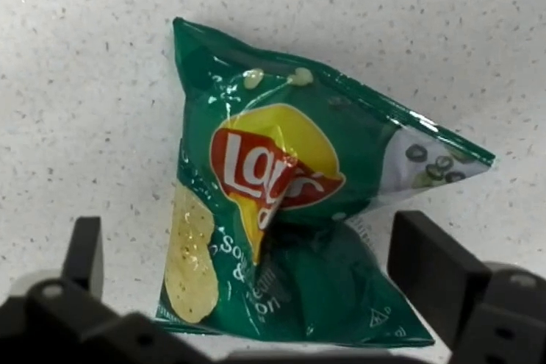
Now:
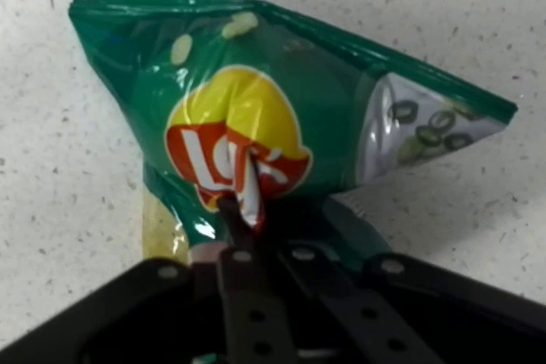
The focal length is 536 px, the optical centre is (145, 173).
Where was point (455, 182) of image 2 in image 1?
[408, 207]
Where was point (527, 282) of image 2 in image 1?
hidden
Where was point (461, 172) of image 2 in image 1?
[413, 200]
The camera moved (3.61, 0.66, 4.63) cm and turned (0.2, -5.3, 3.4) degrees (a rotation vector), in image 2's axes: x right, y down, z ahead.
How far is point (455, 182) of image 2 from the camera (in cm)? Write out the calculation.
Match in image 1: (408, 207)
Lens distortion: small
Corrected for the turn = (408, 207) rotated by (-0.2, 5.3, -3.4) degrees = (474, 193)
Disparity in x = 474 − 455 = 19 px
Pixels from centre = 474 − 145 = 329 px
Depth = (focal length × move right − pixels from centre × move ahead) / disparity = (536 × 3.61 − 329 × 4.63) / 19 = (1934.96 − 1523.27) / 19 = 411.69 / 19 = 21.7 cm
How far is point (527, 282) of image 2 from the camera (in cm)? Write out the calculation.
Match in image 1: hidden, so can't triangulate
Depth by eye ≈ 23.6 cm
